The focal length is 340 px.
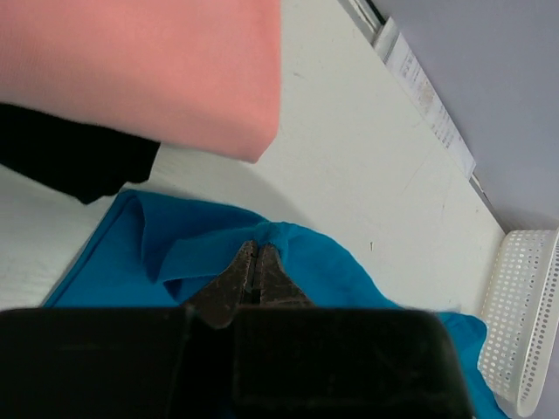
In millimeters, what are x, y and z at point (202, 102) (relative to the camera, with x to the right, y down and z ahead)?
(-29, -45, 140)

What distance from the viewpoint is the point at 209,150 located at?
165mm

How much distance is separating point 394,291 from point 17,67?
1.352ft

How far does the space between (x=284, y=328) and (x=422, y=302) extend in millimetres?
499

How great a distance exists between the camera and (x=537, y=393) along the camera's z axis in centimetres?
70.3

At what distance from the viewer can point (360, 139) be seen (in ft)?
1.096

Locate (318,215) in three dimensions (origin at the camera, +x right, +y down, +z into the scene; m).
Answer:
(0.041, 0.002, 0.308)

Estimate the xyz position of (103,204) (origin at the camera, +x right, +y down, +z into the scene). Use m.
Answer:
(-0.094, -0.004, 0.189)

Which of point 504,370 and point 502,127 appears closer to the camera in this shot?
point 502,127

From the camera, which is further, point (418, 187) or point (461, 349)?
point (461, 349)

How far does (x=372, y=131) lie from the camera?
0.346 m

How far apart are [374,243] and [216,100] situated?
280 mm

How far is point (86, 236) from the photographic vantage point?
185mm

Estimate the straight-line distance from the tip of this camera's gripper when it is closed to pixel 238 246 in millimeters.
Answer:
17

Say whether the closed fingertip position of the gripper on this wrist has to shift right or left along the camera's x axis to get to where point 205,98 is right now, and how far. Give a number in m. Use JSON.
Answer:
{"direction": "left", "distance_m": 0.022}

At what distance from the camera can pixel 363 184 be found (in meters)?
0.348

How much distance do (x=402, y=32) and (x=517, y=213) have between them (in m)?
0.484

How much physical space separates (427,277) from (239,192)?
1.126 feet

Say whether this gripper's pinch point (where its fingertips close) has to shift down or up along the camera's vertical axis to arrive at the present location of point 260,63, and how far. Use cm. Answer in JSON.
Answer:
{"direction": "up", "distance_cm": 8.4}

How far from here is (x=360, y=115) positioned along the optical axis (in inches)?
12.97

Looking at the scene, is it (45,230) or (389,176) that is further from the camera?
(389,176)

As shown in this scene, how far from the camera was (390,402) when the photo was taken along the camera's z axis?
0.029m

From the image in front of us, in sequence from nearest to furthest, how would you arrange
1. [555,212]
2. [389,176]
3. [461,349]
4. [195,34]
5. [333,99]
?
[195,34], [333,99], [389,176], [461,349], [555,212]

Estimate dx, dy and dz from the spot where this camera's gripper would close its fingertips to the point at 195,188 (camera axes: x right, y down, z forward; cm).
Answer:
(-4.6, -3.3, 7.6)

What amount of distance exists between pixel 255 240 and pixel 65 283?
11.1 centimetres

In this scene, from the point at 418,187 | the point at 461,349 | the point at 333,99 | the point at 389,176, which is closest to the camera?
the point at 333,99

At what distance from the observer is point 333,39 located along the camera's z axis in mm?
292
